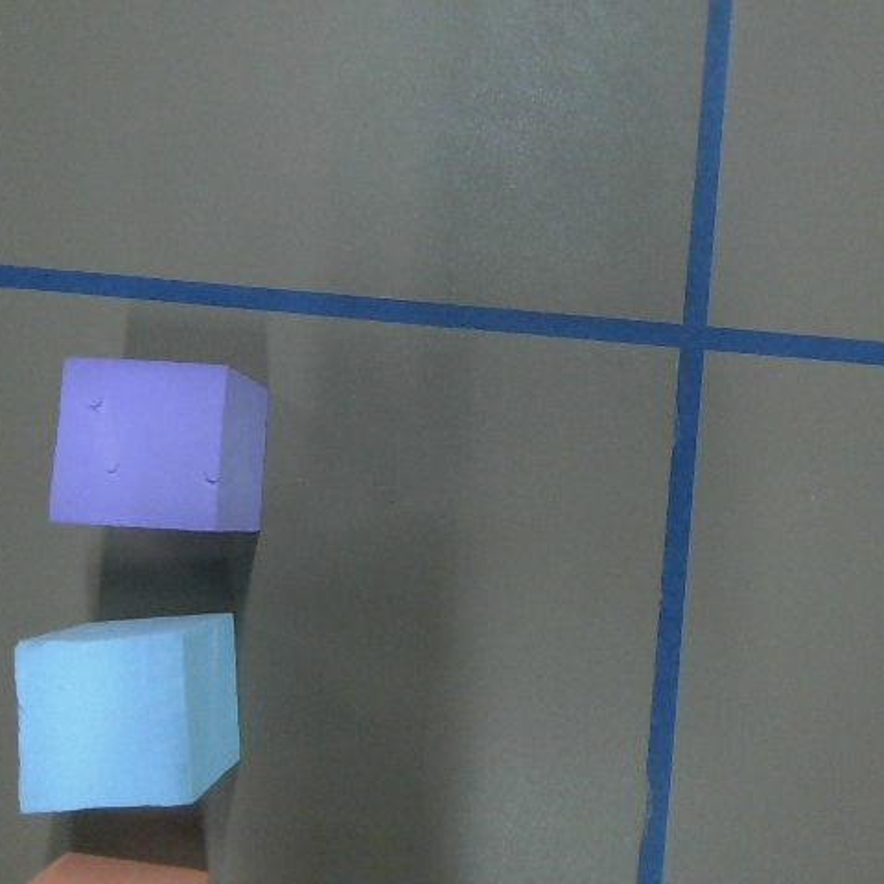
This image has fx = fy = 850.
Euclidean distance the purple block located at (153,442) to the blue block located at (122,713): 4 inches
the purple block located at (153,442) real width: 3 inches
